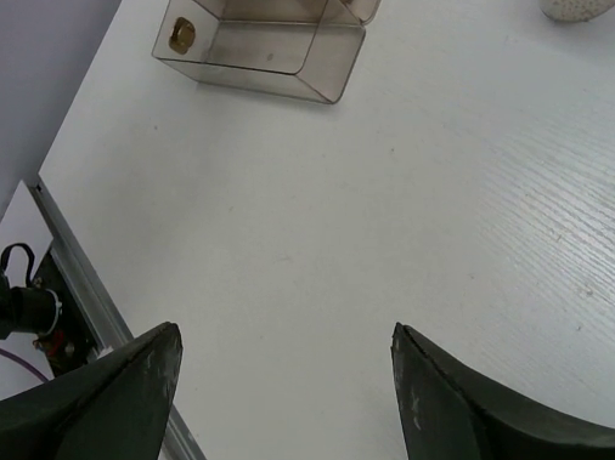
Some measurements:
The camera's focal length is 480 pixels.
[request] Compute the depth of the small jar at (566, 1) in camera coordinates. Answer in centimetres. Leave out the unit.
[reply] 31.2
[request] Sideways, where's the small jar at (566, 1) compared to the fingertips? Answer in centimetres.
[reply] right by 17.7
